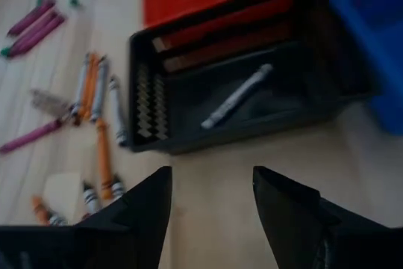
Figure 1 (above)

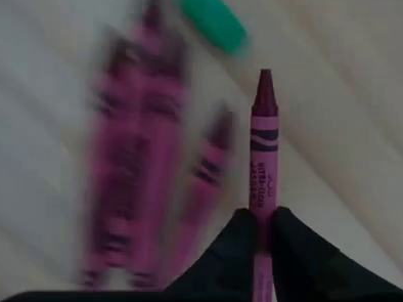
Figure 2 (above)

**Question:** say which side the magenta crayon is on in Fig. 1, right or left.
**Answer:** Left

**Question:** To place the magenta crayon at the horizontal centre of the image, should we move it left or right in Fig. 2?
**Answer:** Left

